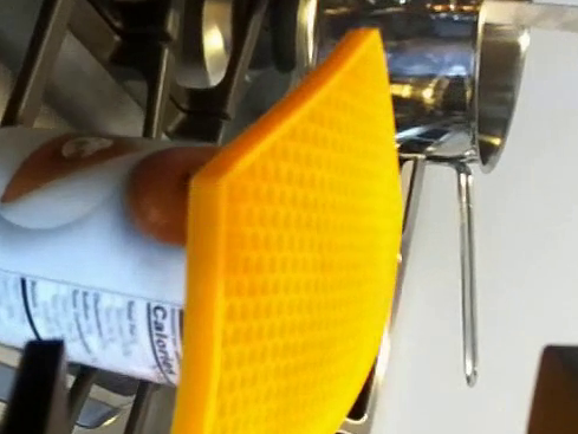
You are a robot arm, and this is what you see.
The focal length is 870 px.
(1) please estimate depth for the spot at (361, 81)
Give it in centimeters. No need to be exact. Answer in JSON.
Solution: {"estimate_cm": 25}
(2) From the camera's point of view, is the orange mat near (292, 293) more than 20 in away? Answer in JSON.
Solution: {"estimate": false}
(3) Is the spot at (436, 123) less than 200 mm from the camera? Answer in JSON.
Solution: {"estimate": false}
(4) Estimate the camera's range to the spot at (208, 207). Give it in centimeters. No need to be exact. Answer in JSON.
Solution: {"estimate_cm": 18}
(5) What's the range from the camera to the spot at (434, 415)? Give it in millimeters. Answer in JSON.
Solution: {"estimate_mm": 716}
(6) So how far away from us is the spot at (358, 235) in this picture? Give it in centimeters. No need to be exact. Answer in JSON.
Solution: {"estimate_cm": 26}
